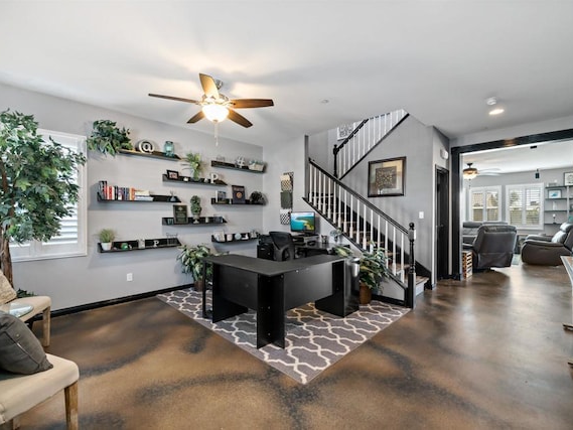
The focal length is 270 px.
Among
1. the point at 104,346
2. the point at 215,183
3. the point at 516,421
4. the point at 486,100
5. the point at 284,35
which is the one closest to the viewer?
the point at 516,421

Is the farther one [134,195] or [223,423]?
[134,195]

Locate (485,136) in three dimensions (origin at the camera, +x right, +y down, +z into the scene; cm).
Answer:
(355, -140, 486)

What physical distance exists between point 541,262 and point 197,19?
28.5ft

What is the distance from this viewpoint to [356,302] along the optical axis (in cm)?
367

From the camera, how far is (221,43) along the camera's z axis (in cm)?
238

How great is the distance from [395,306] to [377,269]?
558 millimetres

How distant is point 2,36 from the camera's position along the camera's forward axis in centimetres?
233

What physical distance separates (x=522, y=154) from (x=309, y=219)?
19.2 ft

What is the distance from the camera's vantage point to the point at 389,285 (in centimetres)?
397

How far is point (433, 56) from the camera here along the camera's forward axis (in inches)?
101

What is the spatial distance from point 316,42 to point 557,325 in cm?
404

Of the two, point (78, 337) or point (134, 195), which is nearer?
point (78, 337)

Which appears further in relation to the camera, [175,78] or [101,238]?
[101,238]

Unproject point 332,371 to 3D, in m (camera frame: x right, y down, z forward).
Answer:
(0.39, 1.30, 2.29)

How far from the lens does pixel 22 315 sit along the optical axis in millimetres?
2102

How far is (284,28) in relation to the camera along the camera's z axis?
86.2 inches

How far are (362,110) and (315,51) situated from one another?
5.35ft

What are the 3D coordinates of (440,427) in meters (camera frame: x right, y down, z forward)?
(0.95, 1.31, 1.68)

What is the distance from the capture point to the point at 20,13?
81.3 inches

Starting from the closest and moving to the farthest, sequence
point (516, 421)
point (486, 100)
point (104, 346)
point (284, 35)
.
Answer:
point (516, 421), point (284, 35), point (104, 346), point (486, 100)

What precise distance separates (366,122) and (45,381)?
5.87 meters

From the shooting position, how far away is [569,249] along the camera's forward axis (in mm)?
6337
